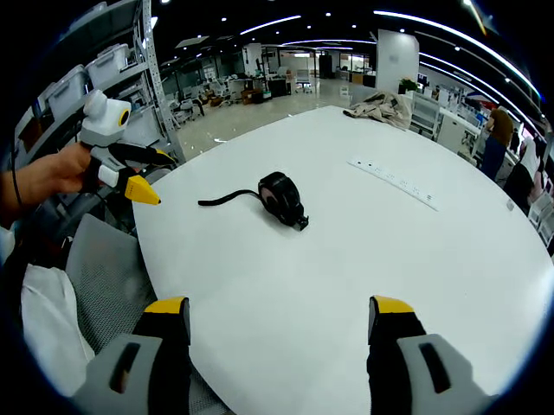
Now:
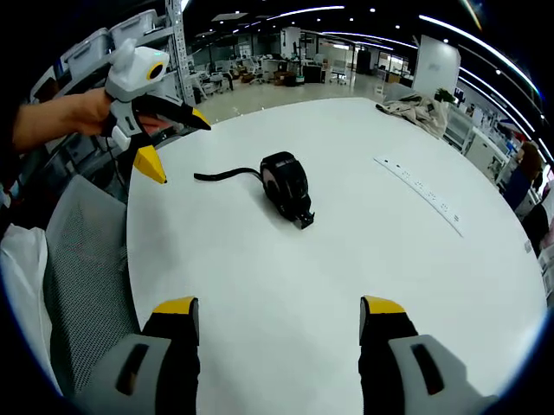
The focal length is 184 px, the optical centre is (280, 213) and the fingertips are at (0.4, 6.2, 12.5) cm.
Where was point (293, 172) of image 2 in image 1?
[287, 187]
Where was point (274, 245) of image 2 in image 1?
[279, 251]
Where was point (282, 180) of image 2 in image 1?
[279, 194]
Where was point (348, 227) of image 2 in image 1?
[337, 224]
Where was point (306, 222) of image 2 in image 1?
[303, 225]
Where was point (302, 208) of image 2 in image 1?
[298, 214]
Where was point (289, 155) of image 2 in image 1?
[281, 174]
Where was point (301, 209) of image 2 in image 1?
[297, 215]
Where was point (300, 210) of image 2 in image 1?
[297, 216]
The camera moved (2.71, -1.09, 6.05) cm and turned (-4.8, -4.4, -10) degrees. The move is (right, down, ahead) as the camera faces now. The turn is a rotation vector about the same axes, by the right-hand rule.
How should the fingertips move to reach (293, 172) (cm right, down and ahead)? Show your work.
In image 1: (287, 187)
Lens distortion: small
Without the rotation = (287, 187) rotated by (4.8, 4.4, 10) degrees = (307, 174)
Parallax in x = 307 - 293 = 14 px
Pixels from centre = 307 - 280 = 27 px
Depth = (focal length · move right - pixels from centre · move ahead) / parallax = (184 · 2.71 - 27 · 6.05) / 14 = (498.64 - 163.35) / 14 = 335.29 / 14 = 23.9 cm
Right of the camera ≈ 1.8 cm
Down from the camera ≈ -5.5 cm
From the fingertips = (right, down, depth) - fingertips = (1.8, -5.5, 23.9) - (0.4, 6.2, 12.5) = (1.4, -11.7, 11.4) cm
Between the fingers? no
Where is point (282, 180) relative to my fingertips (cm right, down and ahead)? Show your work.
In image 1: (279, 194)
Lens distortion: small
Without the rotation = (279, 194) rotated by (4.8, 4.4, 10) degrees = (298, 180)
Parallax in x = 298 - 282 = 16 px
Pixels from centre = 298 - 280 = 18 px
Depth = (focal length · move right - pixels from centre · move ahead) / parallax = (184 · 2.71 - 18 · 6.05) / 16 = (498.64 - 108.9) / 16 = 389.74 / 16 = 24.4 cm
Right of the camera = (x - centre x) · depth / focal length = (282 - 280) · 24.4 / 184 = 0.3 cm
Down from the camera = (y - centre y) · depth / focal length = (180 - 213) · 24.4 / 184 = -4.4 cm
From the fingertips = (right, down, depth) - fingertips = (0.3, -4.4, 24.4) - (0.4, 6.2, 12.5) = (-0.1, -10.6, 11.9) cm
Between the fingers? no
